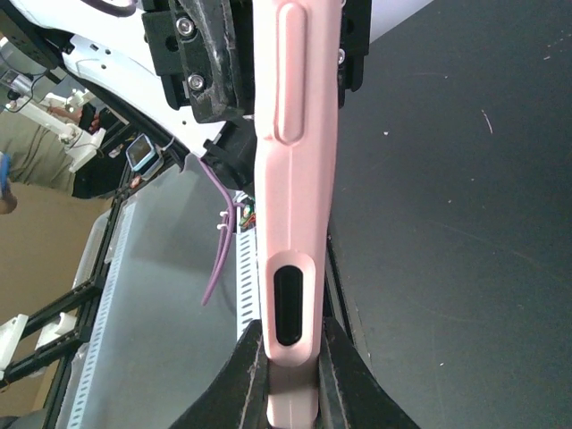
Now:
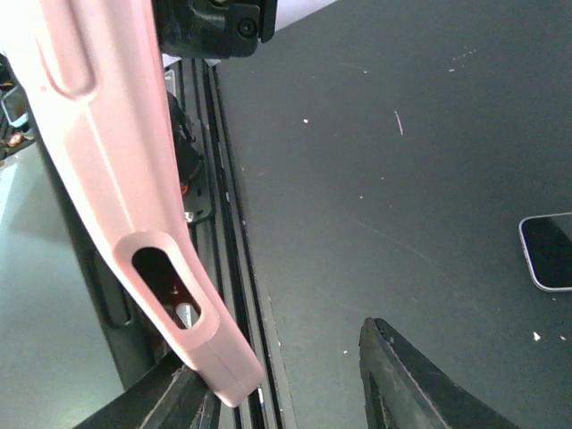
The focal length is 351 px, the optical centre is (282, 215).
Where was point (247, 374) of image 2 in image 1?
moved
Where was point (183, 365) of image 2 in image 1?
on the gripper
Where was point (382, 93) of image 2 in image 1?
[466, 94]
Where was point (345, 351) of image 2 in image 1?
[441, 363]
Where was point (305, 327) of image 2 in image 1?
[395, 337]
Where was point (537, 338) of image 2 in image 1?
out of view
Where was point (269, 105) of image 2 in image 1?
[349, 124]
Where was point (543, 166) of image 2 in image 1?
out of view
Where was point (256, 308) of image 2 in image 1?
[343, 319]
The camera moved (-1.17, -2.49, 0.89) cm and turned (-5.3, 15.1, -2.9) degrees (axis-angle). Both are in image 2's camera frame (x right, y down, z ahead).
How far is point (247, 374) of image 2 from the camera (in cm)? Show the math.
Same point in image 1: it moved, so can't triangulate
Estimated depth ≈ 7.6 cm
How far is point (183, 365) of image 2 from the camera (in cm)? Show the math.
Same point in image 1: it moves with the camera, so can't triangulate
Estimated depth ≈ 6.7 cm
